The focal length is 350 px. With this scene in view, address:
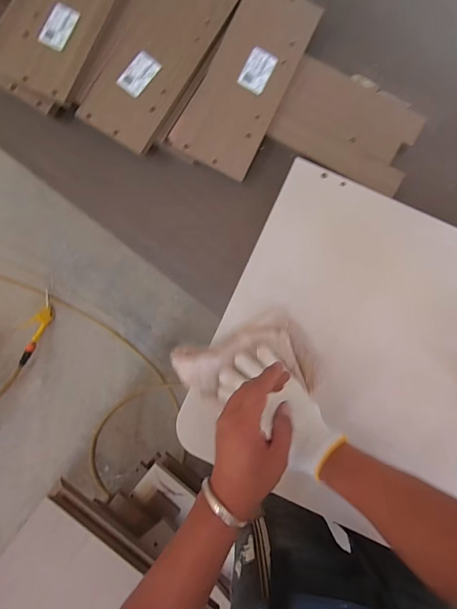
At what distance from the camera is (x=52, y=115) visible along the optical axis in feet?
1.897

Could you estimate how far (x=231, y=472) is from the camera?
36.6 centimetres

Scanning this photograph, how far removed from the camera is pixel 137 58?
532mm

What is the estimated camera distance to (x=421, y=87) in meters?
0.526

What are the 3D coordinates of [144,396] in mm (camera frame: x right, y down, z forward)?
(-286, 315, 1256)

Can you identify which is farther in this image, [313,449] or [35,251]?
[35,251]

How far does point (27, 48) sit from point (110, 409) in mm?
1052

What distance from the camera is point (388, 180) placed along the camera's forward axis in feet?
1.775

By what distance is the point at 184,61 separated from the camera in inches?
20.84

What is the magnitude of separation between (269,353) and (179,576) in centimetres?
27.9

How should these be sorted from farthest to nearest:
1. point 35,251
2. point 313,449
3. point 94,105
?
point 35,251, point 94,105, point 313,449

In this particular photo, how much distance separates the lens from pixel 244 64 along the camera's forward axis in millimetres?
528

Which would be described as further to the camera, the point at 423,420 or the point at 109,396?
the point at 109,396

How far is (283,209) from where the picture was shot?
0.541m

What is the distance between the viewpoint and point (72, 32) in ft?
1.724

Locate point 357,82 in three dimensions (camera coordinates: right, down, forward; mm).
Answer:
(211, -363, 549)

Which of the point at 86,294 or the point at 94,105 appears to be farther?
the point at 86,294

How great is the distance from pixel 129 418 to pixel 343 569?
87.8 cm

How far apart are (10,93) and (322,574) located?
0.884 metres

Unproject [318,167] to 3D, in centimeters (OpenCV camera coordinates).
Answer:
(14.0, -21.3, 53.2)

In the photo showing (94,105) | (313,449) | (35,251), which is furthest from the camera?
(35,251)

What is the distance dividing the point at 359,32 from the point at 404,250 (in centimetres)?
37.7

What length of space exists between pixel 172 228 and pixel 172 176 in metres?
0.086
